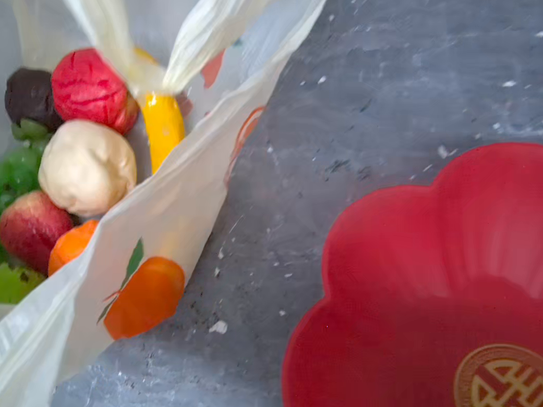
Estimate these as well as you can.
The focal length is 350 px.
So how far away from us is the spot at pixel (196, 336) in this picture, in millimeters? 242 mm
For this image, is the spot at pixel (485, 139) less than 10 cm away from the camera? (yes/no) no
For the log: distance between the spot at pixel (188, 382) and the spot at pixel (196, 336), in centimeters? 3.0 cm
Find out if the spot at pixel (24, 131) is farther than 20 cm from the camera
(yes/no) yes
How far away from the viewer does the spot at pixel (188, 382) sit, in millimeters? 230 mm
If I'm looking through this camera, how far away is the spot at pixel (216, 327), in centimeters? 24.5 cm
